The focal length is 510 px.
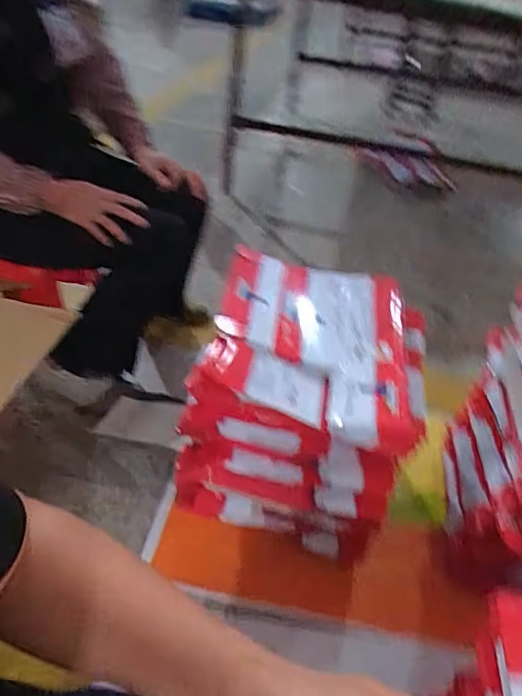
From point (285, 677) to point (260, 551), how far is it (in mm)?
672

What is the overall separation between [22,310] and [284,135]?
1.327m

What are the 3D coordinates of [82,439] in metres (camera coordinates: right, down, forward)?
(-0.359, 0.183, 1.034)

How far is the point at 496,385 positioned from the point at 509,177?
60.53 inches

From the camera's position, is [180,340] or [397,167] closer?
[180,340]

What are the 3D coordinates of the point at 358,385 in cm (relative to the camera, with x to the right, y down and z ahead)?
(14.2, 5.5, 75.3)

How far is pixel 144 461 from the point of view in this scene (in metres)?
1.001

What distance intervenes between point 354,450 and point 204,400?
0.228 m

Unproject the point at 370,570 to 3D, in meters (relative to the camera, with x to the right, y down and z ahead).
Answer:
(0.194, 0.394, 0.909)

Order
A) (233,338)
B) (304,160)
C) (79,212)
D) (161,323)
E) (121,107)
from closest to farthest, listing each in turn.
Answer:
(233,338) → (79,212) → (121,107) → (161,323) → (304,160)

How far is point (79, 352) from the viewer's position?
1376 mm

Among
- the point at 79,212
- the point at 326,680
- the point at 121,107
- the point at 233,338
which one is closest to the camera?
the point at 326,680

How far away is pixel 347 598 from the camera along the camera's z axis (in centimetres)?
90.1

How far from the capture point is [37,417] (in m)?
1.070

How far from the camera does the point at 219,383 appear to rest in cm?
71.7

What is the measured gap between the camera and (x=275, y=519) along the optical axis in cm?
88.4

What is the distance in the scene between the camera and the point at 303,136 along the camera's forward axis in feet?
6.044

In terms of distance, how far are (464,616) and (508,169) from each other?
185.9 cm

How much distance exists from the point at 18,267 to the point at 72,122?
29.3 centimetres

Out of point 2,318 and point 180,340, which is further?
point 180,340

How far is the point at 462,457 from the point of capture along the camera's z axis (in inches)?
40.02

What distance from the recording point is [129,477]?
1.016 meters
